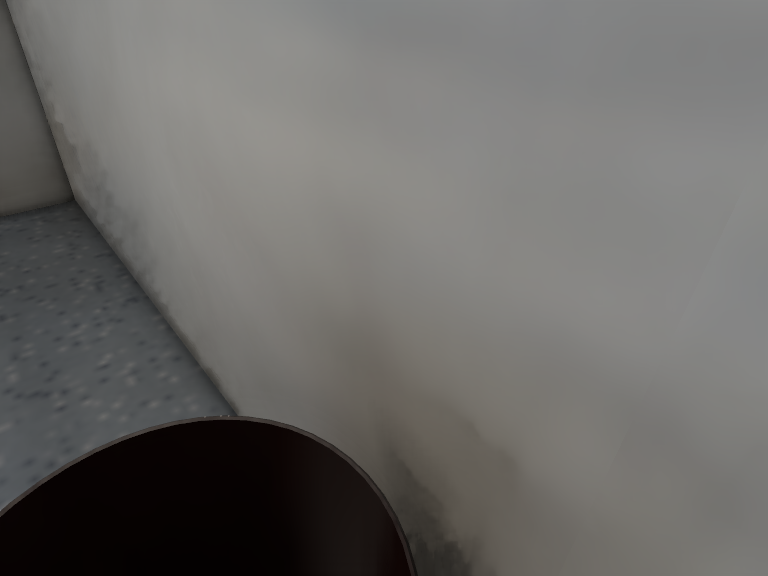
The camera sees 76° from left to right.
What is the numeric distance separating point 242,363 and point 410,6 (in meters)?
0.513

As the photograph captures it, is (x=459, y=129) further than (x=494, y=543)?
No

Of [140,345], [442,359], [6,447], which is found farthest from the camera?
[140,345]

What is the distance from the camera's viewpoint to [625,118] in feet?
0.552

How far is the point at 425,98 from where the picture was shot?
235 mm

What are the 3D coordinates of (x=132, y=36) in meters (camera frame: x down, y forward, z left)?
(-0.268, 0.527, 0.268)

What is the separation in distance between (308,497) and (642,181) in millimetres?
349

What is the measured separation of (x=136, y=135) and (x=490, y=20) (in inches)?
23.39

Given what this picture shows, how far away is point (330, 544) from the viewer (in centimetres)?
41.8

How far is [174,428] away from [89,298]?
0.761 m

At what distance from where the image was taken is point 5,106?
45.98 inches

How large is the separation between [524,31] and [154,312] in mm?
938

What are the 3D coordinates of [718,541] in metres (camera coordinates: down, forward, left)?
(0.101, 0.197, -0.134)

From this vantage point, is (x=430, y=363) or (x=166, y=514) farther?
(x=166, y=514)

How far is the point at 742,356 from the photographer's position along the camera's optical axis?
0.544 ft

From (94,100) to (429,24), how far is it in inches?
29.24

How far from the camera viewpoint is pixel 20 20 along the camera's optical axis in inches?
40.62

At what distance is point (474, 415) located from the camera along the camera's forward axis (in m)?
0.293

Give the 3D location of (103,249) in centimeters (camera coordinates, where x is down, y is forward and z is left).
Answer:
(-9.0, 115.2, 65.4)

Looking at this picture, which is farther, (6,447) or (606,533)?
(6,447)

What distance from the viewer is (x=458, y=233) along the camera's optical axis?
0.250 meters

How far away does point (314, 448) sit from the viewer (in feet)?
1.222

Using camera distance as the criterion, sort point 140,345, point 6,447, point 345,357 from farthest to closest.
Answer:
point 140,345, point 6,447, point 345,357
